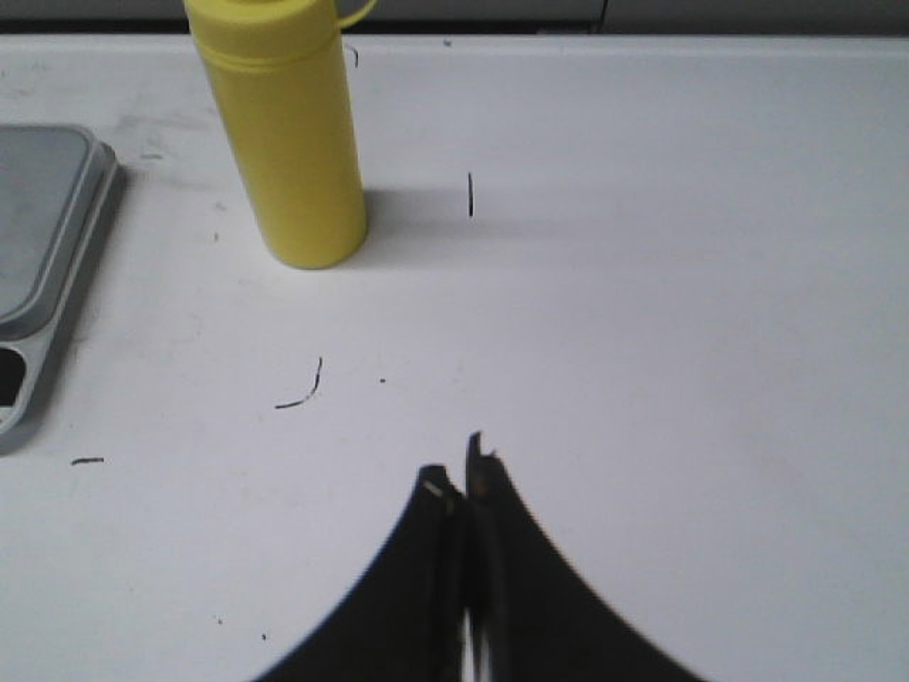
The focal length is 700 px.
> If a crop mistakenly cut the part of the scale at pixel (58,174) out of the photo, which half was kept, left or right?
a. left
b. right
b
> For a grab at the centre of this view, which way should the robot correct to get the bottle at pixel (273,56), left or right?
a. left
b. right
a
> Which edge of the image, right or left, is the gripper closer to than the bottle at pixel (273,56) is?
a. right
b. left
a
